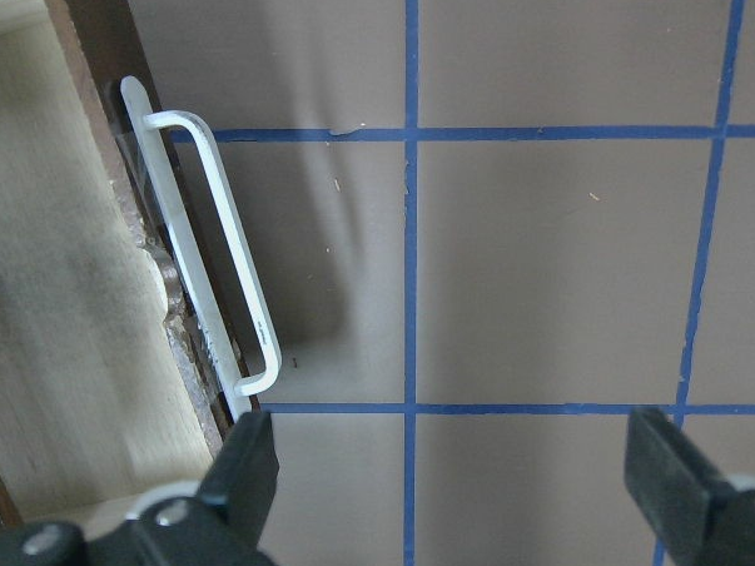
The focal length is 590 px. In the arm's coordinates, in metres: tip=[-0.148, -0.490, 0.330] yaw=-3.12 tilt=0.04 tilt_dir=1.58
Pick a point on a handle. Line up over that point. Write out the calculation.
Handle: pixel (148, 123)
Going straight down, the gripper lands at: (430, 232)
Offset right in the picture ≈ -0.148 m
Offset up in the picture ≈ 0.084 m
Picture right, in the arm's axes = (cos(yaw), sin(yaw)) = (cos(-3.12), sin(-3.12)) = (-1.000, -0.022)
Picture up, in the arm's axes = (-sin(yaw), cos(yaw)) = (0.022, -1.000)
Move = offset right × picture right + offset up × picture up = -0.148 × (-1.000, -0.022) + 0.084 × (0.022, -1.000) = (0.150, -0.081) m
Target = tip + move = (-0.148, -0.490) + (0.150, -0.081) = (0.002, -0.571) m
Distance to move = √(0.150² + (-0.081)²) = 0.170 m
Lined up before moving (within 0.02 m)? 0.170 ≥ 0.02, so no
